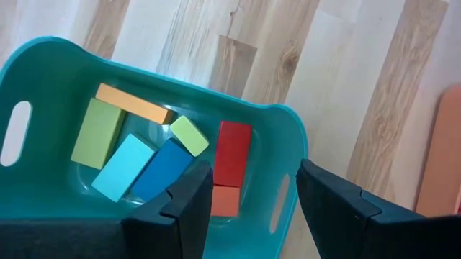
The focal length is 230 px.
Prompt: left shift needed to align gripper with the teal tray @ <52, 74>? Return JSON.
Response: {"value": true}

Prompt: how far is the teal tray in front of gripper along the direction its pointing
Use m. Return JSON.
Response: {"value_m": 0.079}

Prompt: Before grasping the orange block @ <226, 194>, what lateral and vertical alignment move is needed (m)? Return JSON. Use signs: + is right and up.
Response: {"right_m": -0.016, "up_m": -0.074}

Prompt: left or right of the jaws: the light green block @ <101, 125>
Return JSON.
Response: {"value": "left"}

